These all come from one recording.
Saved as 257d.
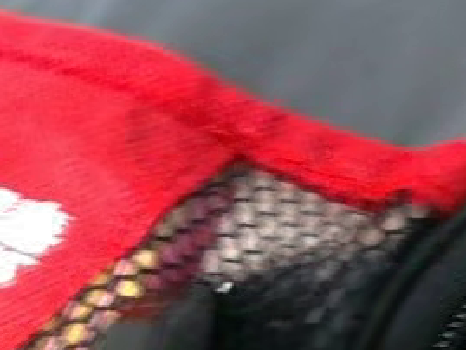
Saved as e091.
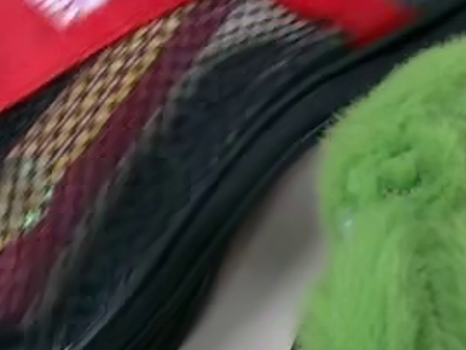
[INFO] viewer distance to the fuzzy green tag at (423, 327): 57mm.
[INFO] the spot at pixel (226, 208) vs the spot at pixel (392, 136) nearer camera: The spot at pixel (392, 136).
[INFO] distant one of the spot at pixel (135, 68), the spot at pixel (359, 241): The spot at pixel (135, 68).
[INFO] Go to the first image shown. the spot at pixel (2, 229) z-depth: 117mm.
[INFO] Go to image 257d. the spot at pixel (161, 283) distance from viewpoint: 104mm.
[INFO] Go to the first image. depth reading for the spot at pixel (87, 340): 103mm.
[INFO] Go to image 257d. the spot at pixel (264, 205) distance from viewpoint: 103mm.
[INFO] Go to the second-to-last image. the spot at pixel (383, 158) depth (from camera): 98mm.
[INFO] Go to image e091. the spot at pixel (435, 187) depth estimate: 65mm.
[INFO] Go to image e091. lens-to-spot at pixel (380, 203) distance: 65mm.
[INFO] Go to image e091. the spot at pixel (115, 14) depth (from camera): 184mm.
